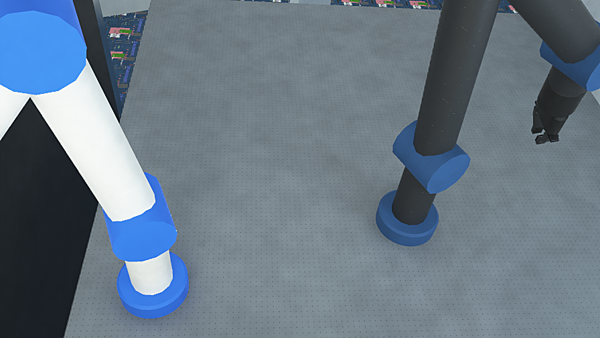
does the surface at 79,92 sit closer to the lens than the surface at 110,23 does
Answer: Yes.
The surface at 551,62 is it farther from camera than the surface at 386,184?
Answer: No.
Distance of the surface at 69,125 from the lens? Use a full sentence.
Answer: In camera coordinates, the surface at 69,125 has a depth of 49.9 cm.
